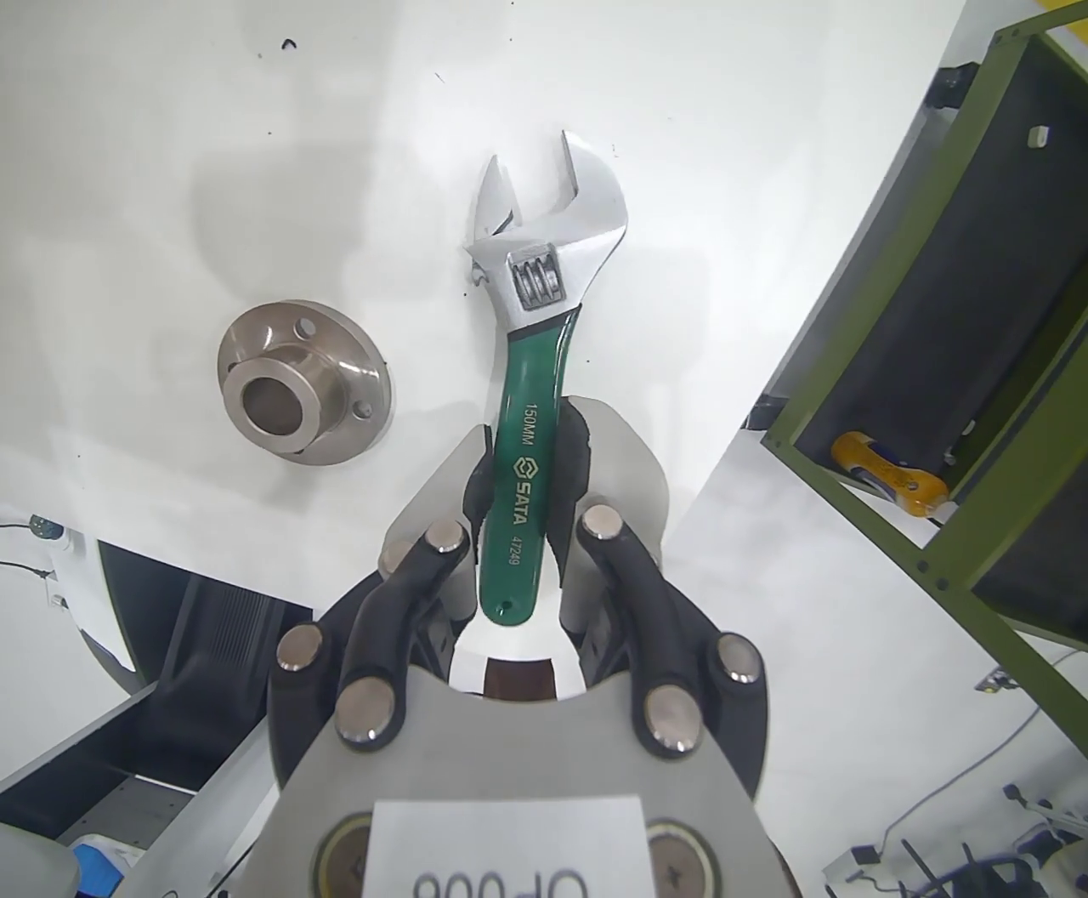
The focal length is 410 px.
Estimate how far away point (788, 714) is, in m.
1.145
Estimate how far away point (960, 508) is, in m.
0.380
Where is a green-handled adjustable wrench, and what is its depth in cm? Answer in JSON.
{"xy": [546, 272], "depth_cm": 11.0}
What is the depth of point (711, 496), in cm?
87.8
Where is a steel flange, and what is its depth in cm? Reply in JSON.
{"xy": [303, 391], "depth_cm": 11.9}
